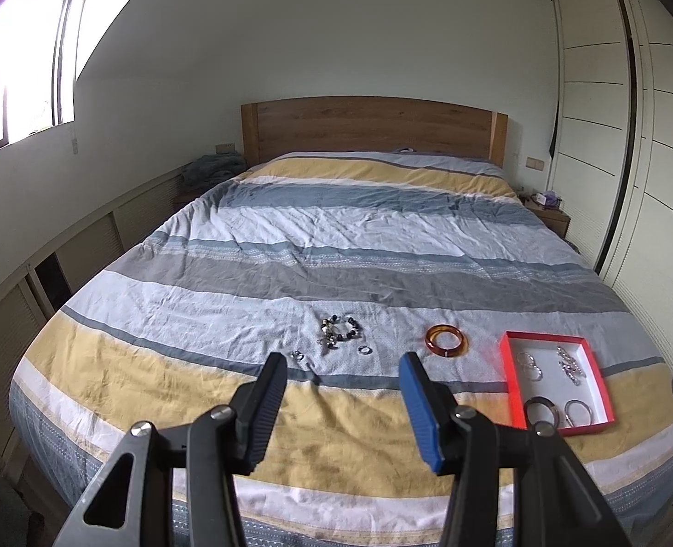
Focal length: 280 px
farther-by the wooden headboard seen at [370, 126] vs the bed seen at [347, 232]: 80.0 centimetres
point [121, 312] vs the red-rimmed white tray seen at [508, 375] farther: Point [121, 312]
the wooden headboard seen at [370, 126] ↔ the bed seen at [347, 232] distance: 118.1 centimetres
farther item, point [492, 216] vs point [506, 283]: Point [492, 216]
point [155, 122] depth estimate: 135.6 centimetres
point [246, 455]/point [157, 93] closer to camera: Point [246, 455]
